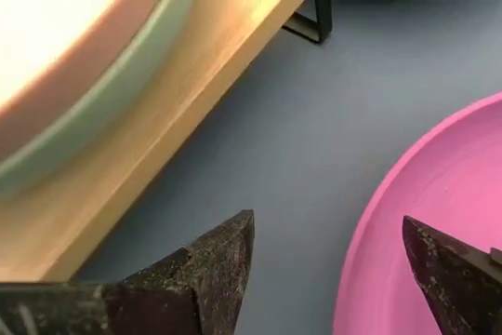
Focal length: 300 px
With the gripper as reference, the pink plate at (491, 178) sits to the right.
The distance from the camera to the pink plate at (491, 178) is 0.119 m.
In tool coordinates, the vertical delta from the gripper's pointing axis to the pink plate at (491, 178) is 0.010 m up.
